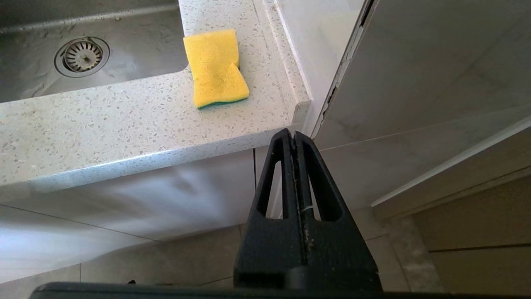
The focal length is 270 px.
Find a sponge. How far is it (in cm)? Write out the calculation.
Location: (216, 68)
Endpoints: (191, 72), (238, 63)
Span in pixels = √((238 − 191)² + (72 − 63)²) = 48 px
Actual span ≈ 5.5 cm
Distance from the camera = focal length × actual span ÷ span in pixels = 270 × 5.5 ÷ 48 = 30.9 cm
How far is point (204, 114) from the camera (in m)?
0.298
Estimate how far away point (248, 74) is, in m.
0.313
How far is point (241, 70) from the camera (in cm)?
31.7
